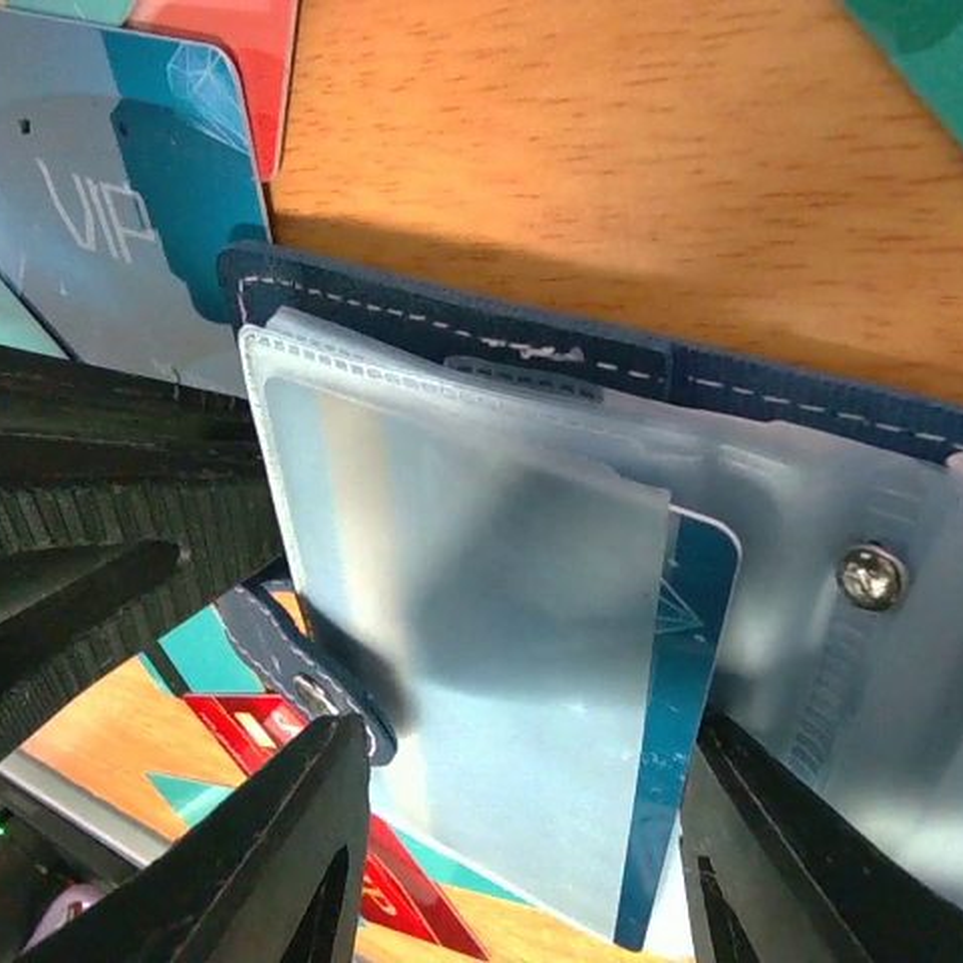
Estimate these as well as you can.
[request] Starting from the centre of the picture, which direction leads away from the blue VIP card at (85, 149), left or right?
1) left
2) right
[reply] 2)
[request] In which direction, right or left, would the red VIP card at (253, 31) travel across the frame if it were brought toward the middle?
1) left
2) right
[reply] 2)
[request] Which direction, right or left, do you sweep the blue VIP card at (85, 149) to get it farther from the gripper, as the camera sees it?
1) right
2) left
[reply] 2)
